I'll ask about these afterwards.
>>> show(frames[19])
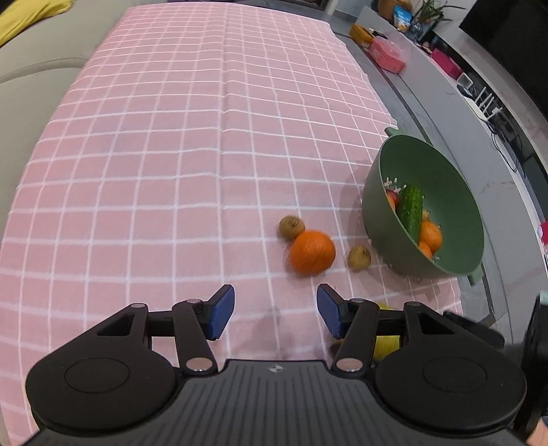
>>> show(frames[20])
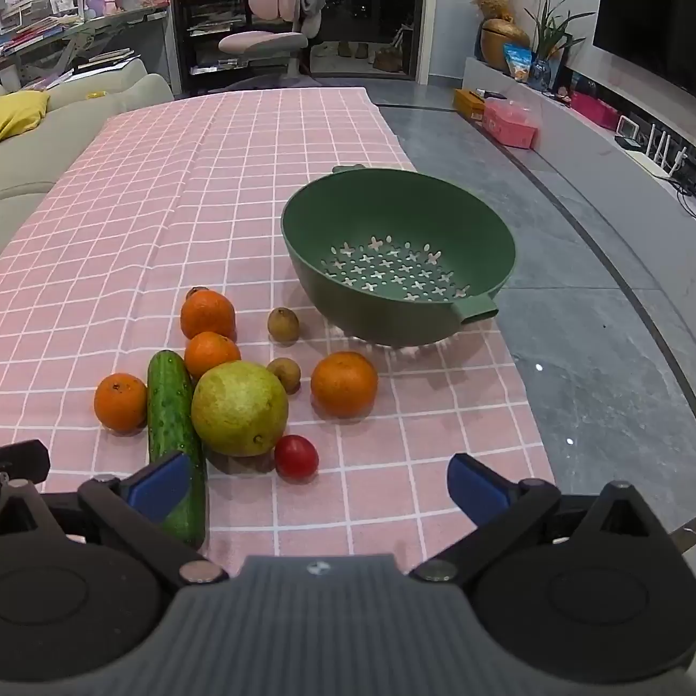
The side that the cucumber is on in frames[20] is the left.
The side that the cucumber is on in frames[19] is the right.
